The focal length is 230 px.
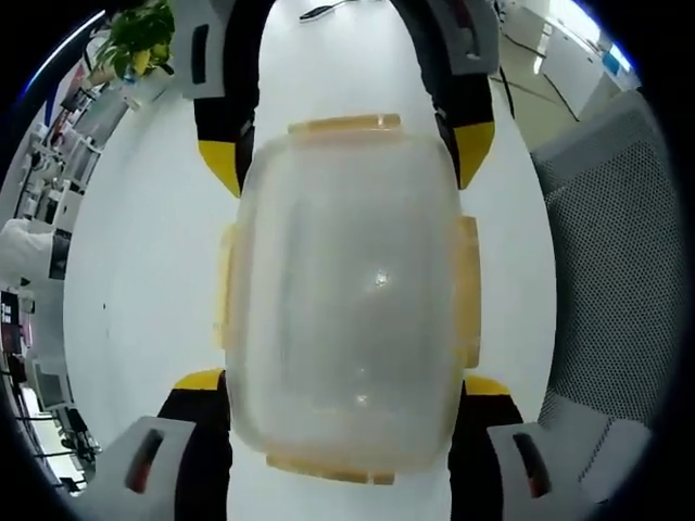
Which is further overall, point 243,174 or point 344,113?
point 344,113

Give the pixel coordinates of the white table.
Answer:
[141, 251]

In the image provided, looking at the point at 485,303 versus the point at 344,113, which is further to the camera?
the point at 344,113

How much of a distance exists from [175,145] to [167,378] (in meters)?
0.34

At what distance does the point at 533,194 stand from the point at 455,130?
146 millimetres

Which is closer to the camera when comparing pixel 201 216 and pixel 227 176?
pixel 227 176

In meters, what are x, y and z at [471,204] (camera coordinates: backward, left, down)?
(-0.159, -0.101, -0.051)

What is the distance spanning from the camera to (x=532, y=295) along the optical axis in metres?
0.14

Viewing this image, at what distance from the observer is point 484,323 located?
14.2 centimetres

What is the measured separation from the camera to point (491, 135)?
73mm

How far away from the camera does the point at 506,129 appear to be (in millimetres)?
163

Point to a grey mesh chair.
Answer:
(608, 271)

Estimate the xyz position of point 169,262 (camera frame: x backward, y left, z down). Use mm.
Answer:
(-207, 200, -7)

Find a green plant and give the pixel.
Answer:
(136,38)

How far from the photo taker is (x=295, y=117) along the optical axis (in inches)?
8.21

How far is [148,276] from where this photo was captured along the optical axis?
0.700 feet

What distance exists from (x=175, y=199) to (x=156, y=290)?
0.12 m

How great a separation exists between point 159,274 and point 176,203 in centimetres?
9.0

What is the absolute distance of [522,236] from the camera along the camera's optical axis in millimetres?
146

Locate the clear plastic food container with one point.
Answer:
[348, 293]

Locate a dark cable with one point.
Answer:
(326,9)

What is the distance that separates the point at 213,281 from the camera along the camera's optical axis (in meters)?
0.19
